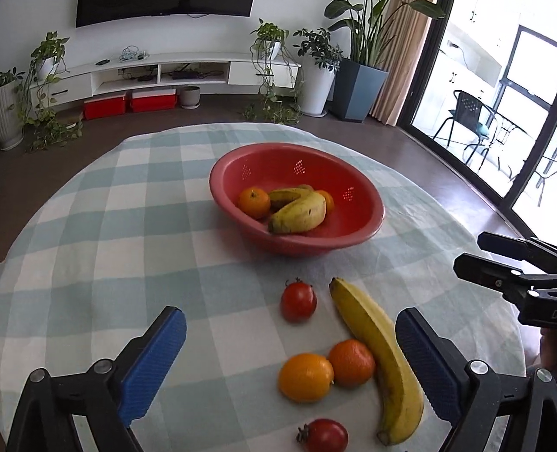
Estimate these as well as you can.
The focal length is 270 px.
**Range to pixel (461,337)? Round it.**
About 23 cm.

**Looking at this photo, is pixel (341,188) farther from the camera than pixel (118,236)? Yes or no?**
yes

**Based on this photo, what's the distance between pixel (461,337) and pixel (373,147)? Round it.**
Around 188 cm.

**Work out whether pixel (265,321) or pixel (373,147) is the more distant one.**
Pixel (373,147) lies farther out.

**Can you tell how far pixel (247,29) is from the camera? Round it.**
That's 170 cm.

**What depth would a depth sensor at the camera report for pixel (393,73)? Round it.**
209 cm.

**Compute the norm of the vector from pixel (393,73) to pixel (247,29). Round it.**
Roughly 139 cm in a straight line.

